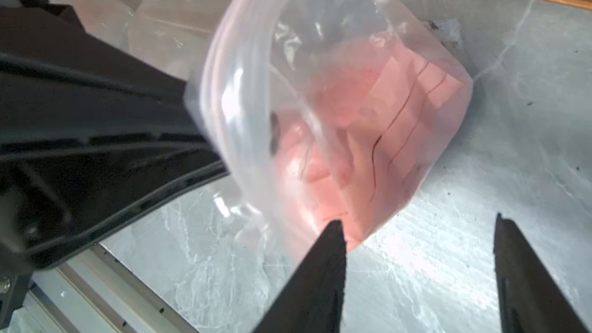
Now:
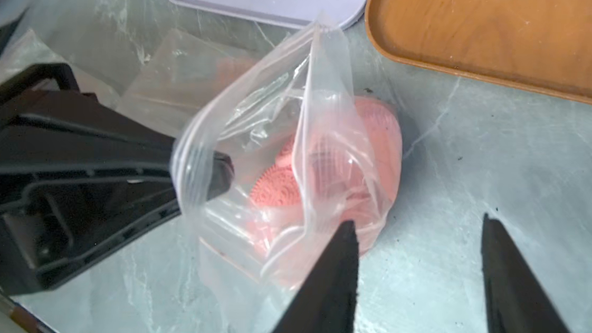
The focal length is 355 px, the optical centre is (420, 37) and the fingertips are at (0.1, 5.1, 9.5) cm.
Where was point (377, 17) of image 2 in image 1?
out of view
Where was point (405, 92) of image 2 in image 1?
[459, 19]
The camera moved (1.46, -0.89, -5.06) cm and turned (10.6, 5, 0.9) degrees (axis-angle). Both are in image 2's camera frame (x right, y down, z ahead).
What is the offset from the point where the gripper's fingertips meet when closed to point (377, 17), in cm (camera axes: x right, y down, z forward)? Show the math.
Match in image 1: out of view, so can't triangulate
Depth by eye ≈ 26.0 cm
Right of the camera = (x - centre x) · depth / focal length = (377 - 420) · 26.0 / 355 = -3.1 cm
Down from the camera = (y - centre y) · depth / focal length = (17 - 37) · 26.0 / 355 = -1.5 cm
Offset = (right, down, depth) - fingertips = (-3.1, -1.5, 26.0) - (0.1, 5.1, 9.5) = (-3.2, -6.6, 16.5) cm
Between the fingers? no
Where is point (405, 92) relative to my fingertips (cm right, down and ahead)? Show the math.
Match in image 1: (459, 19)
Lens distortion: small
Without the rotation = (459, 19) rotated by (-10.6, -5, -0.9) degrees = (428, 85)
Shift in x = 428 - 405 = 23 px
Pixels from centre = 428 - 420 = 8 px
Depth = (focal length · move right - pixels from centre · move ahead) / shift = (355 · 1.46 - 8 · (-5.06)) / 23 = (518.3 - (-40.48)) / 23 = 558.78 / 23 = 24.3 cm
Right of the camera ≈ -1.0 cm
Down from the camera ≈ 3.5 cm
Offset = (right, down, depth) - fingertips = (-1.0, 3.5, 24.3) - (0.1, 5.1, 9.5) = (-1.1, -1.6, 14.8) cm
Between the fingers? no
